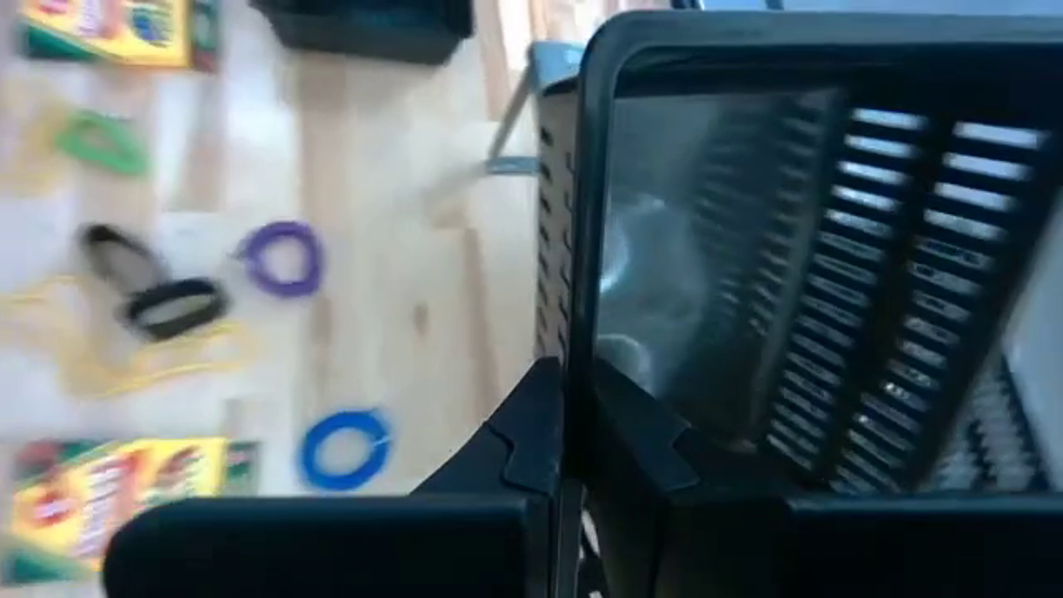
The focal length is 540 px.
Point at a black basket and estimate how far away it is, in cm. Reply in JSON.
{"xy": [396, 30], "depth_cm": 39.7}
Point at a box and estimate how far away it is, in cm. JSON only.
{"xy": [160, 34], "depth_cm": 37.8}
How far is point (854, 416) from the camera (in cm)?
18.0
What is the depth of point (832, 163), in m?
0.18
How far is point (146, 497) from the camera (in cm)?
31.5
